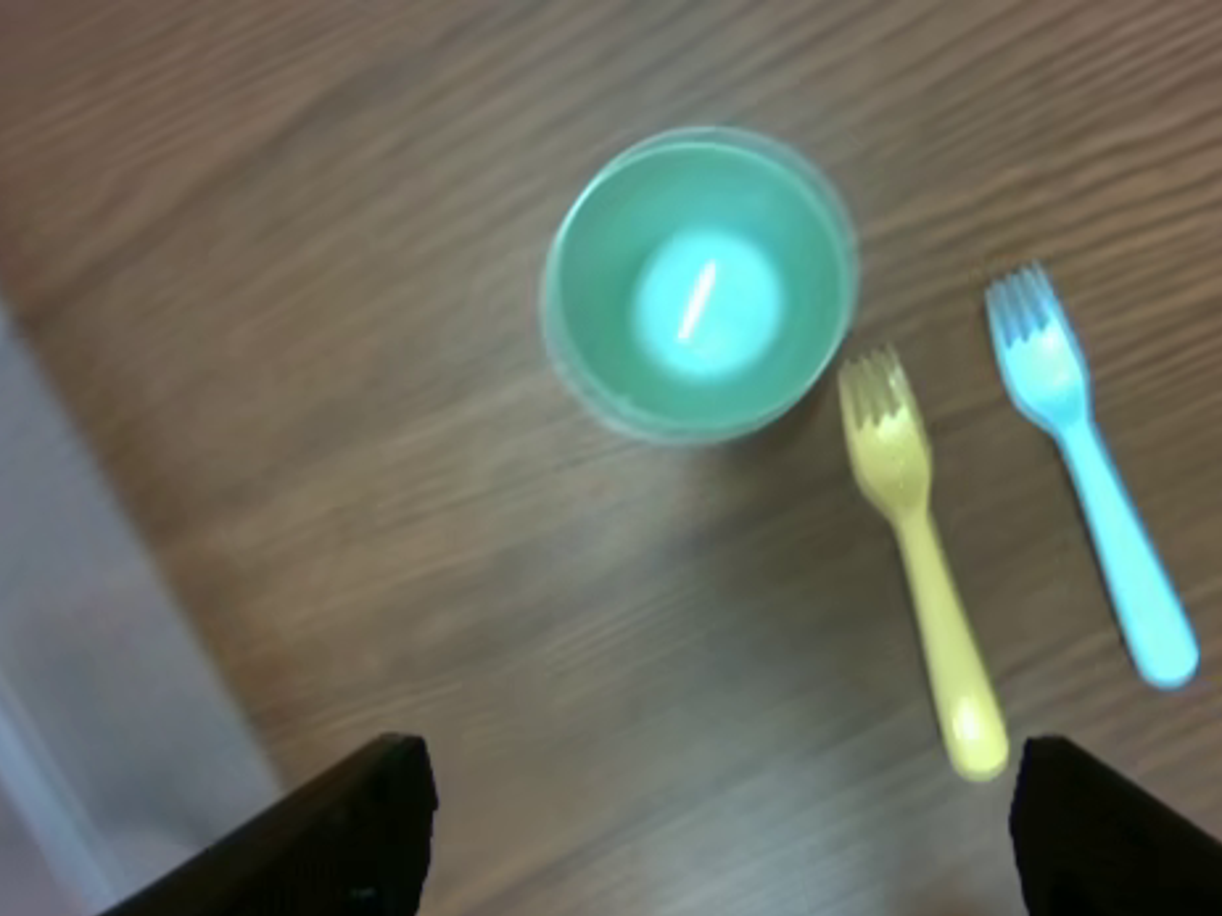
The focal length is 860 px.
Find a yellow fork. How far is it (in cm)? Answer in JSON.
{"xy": [882, 418], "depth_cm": 29.8}
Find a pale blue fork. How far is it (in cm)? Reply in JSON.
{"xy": [1041, 360], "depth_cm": 28.9}
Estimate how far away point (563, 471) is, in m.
0.309
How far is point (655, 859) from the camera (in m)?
0.329
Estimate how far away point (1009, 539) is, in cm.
30.7
